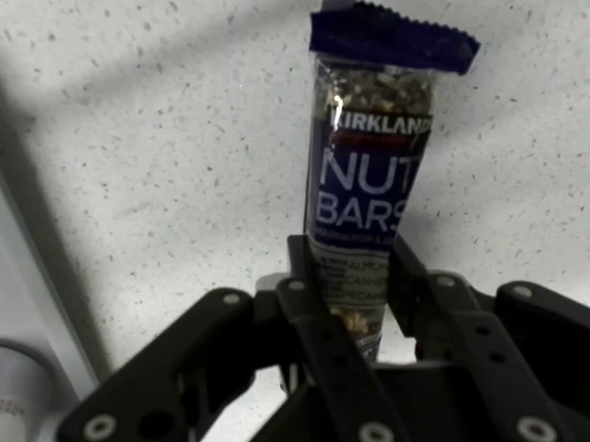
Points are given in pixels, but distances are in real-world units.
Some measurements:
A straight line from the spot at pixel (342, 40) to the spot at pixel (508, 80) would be 5in long.
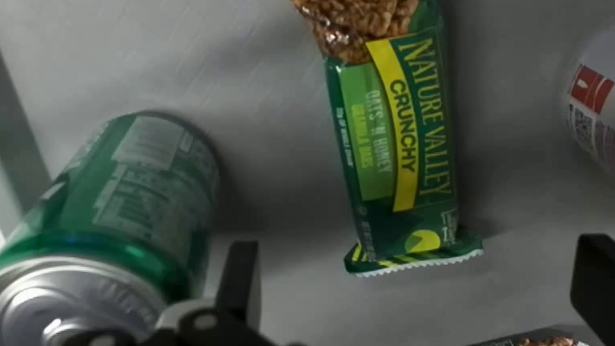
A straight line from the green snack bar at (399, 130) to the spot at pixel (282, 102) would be 2in long.
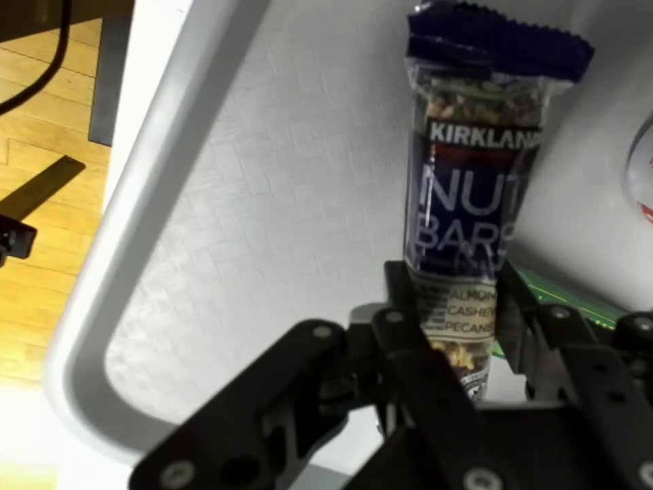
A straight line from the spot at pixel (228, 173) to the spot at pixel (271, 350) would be 4in long.
